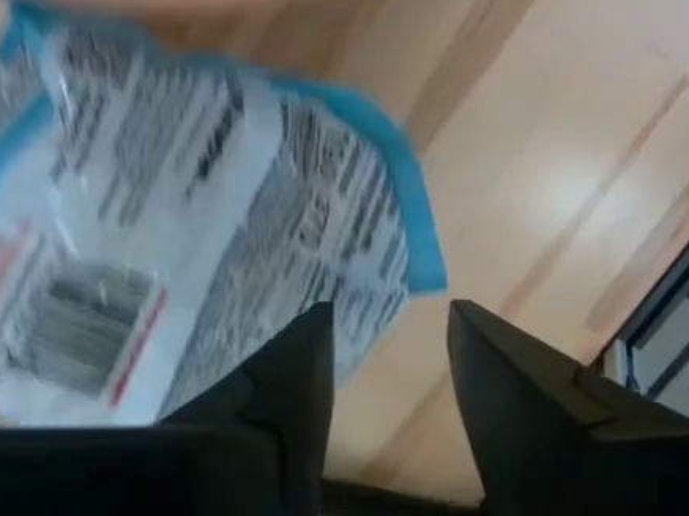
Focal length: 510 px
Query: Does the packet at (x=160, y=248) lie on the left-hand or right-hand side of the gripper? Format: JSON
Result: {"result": "left"}
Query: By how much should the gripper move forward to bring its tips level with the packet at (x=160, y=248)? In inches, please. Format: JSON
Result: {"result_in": 0.2}
